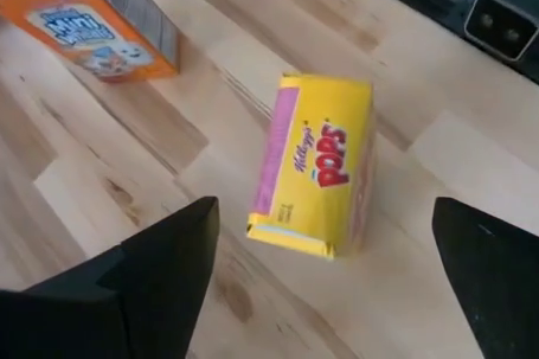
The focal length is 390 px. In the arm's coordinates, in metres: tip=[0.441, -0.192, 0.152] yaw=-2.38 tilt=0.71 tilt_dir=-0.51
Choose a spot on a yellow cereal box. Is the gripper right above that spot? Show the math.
Yellow cereal box: at (313, 162)
Going straight down, the gripper lands at: (351, 232)
Gap right in the image ≈ -0.012 m
Gap up in the image ≈ 0.027 m
Image right, in the arm's axes = (cos(yaw), sin(yaw)) = (cos(-2.38), sin(-2.38)) = (-0.724, -0.690)
Image up, in the arm's axes = (-sin(yaw), cos(yaw)) = (0.690, -0.724)
Move = gap right * image right + gap up * image up = -0.012 * (-0.724, -0.690) + 0.027 * (0.690, -0.724) = (0.027, -0.011) m
Target = tip + move = (0.441, -0.192) + (0.027, -0.011) = (0.468, -0.203) m
Length of the move = sqrt(0.027^2 + (-0.011)^2) = 0.029 m
Lined up (within 0.02 m)? 0.029 >= 0.02, so no
